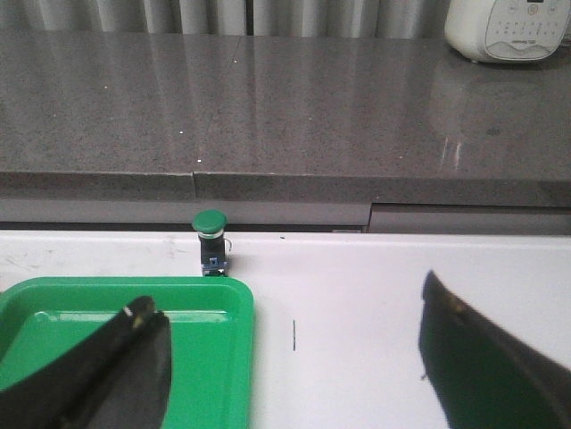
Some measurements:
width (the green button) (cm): 3.8
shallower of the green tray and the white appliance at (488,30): green tray
